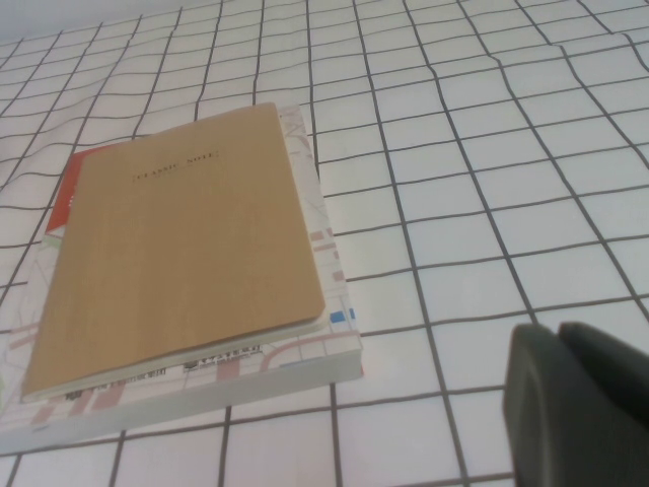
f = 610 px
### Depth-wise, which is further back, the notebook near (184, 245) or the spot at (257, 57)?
spot at (257, 57)

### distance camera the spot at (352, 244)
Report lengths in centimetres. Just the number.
34.0

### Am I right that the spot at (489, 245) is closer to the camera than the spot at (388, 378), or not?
no

